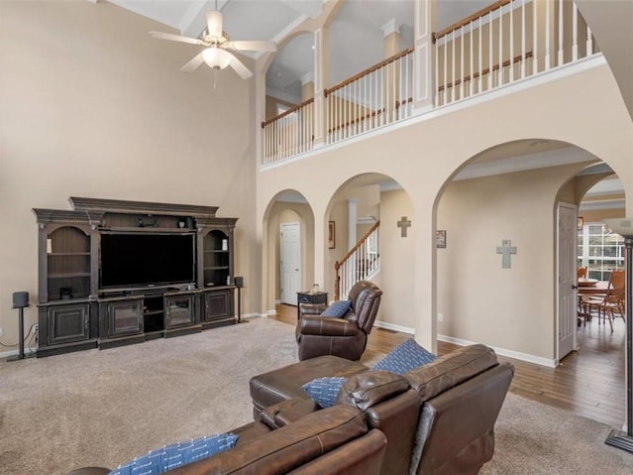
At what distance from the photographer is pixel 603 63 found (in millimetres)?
2849

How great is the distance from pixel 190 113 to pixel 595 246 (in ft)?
36.8

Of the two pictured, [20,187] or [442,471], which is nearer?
[442,471]

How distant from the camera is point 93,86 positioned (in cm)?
540

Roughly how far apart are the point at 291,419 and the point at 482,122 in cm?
339

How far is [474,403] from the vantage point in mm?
1769

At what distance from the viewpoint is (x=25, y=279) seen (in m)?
4.79

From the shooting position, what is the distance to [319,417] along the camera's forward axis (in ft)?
4.20

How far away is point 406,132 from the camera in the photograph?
4361mm

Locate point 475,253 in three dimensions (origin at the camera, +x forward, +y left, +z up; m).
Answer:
(5.12, -2.34, -0.23)

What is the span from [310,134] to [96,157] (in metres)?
3.43

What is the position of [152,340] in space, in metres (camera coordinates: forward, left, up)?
(5.34, 2.52, -1.58)

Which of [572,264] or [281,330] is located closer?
[572,264]

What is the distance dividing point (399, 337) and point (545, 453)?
315 cm

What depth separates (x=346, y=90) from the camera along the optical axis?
549 centimetres

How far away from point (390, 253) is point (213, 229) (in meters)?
3.19

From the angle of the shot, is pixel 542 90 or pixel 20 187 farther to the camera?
pixel 20 187

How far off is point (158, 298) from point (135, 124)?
2910mm

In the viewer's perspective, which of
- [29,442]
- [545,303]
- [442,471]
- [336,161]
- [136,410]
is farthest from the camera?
[336,161]

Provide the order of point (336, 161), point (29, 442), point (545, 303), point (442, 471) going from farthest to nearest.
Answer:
point (336, 161) → point (545, 303) → point (29, 442) → point (442, 471)

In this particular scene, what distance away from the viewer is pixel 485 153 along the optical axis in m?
3.74

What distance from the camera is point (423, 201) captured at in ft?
13.6

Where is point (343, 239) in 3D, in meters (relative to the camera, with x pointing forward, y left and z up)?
(9.39, -0.72, -0.05)
